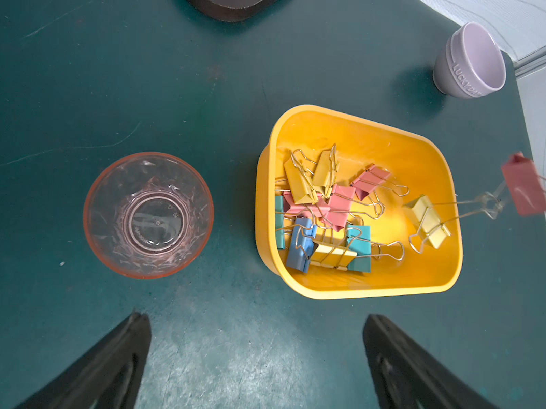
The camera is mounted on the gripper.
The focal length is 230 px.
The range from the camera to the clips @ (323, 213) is 26.5 centimeters.
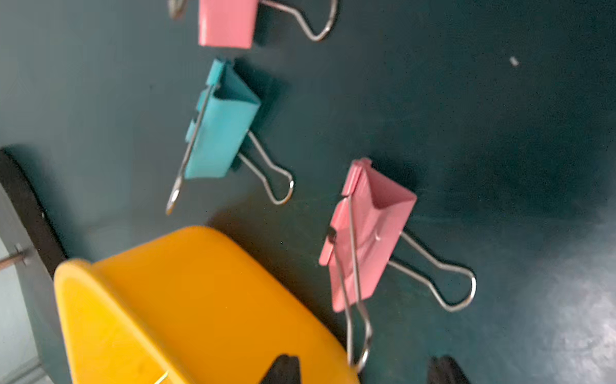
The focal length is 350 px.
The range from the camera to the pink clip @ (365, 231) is 12.2 centimeters.
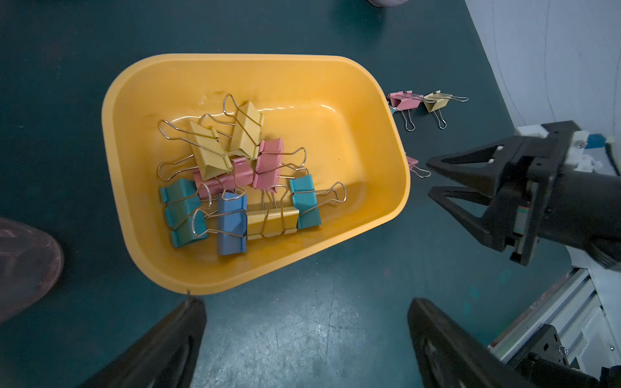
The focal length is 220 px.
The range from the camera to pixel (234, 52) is 25.3 centimeters.
